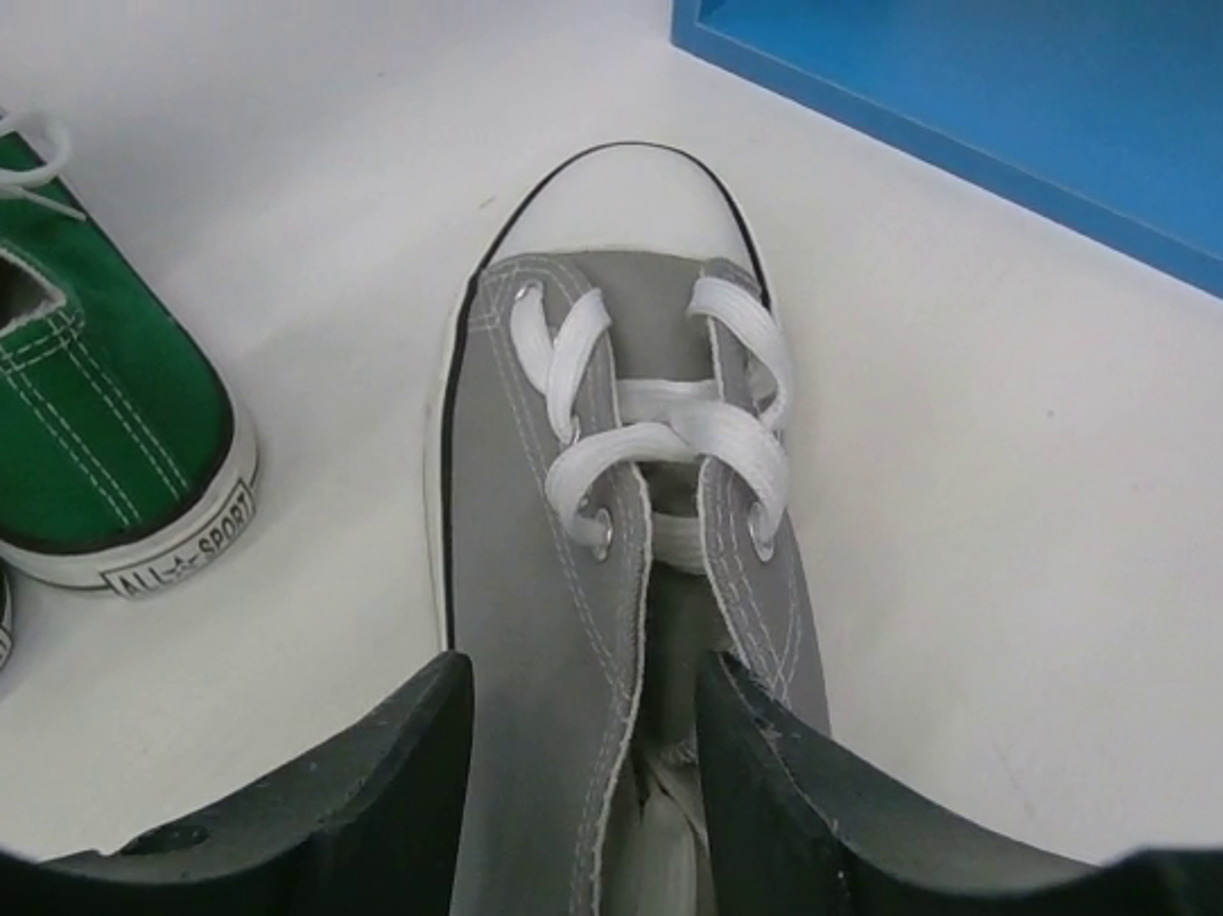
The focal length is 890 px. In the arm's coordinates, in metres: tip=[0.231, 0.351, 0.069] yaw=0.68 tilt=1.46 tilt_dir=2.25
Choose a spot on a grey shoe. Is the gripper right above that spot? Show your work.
Grey shoe: at (616, 537)
Spot straight below the gripper: (585, 670)
Gap right in the picture: about 0.005 m
Gap up in the picture: about 0.023 m
Picture right, in the arm's axes = (cos(yaw), sin(yaw)) = (cos(0.68), sin(0.68)) = (0.778, 0.629)
Picture up, in the arm's axes = (-sin(yaw), cos(yaw)) = (-0.629, 0.778)
Move = gap right * picture right + gap up * picture up = 0.005 * (0.778, 0.629) + 0.023 * (-0.629, 0.778) = (-0.011, 0.021) m
Target = tip + move = (0.231, 0.351) + (-0.011, 0.021) = (0.220, 0.372) m
Length of the move = sqrt((-0.011)^2 + 0.021^2) = 0.024 m
Lined up (within 0.02 m)? 0.024 >= 0.02, so no
